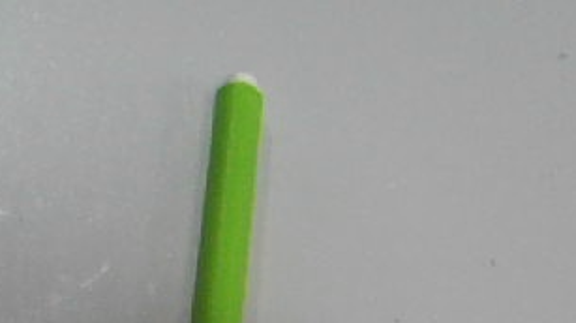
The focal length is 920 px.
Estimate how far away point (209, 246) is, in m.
0.28
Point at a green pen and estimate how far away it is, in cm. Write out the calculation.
Location: (224, 256)
Edge pixels: (197, 265), (248, 269)
Apparent size = √((248 − 197)² + (269 − 265)²) = 51 px
Actual size ≈ 1.5 cm
Distance = focal length × actual size / apparent size = 920 × 1.5 / 51 = 27.1 cm
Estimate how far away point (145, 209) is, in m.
0.29
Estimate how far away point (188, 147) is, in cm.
30.3
